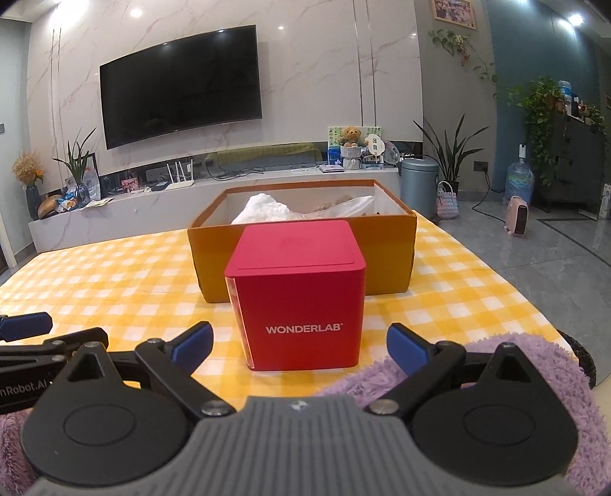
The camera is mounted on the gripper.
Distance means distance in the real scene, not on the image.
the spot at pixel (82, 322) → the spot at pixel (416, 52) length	232 cm
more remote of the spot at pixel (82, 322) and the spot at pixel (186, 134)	the spot at pixel (186, 134)
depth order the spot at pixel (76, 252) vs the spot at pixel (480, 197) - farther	the spot at pixel (480, 197)
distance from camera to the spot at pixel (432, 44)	154 cm
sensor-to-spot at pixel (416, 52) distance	157 cm
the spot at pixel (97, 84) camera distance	147 cm
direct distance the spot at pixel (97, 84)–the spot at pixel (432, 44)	255 cm
